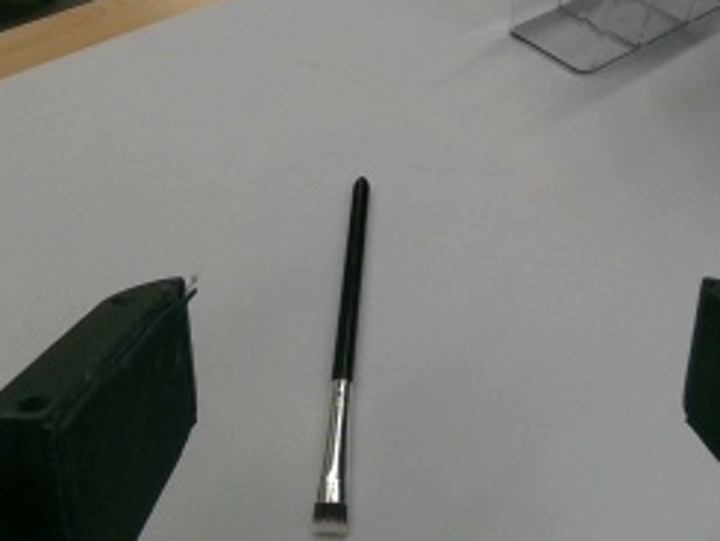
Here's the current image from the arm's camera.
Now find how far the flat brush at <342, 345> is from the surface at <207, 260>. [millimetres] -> 72 millimetres
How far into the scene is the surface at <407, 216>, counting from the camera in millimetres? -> 268 millimetres
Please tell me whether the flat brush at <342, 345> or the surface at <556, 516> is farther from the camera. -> the flat brush at <342, 345>
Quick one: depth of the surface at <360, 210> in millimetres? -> 264 millimetres
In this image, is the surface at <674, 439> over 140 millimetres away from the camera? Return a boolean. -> true
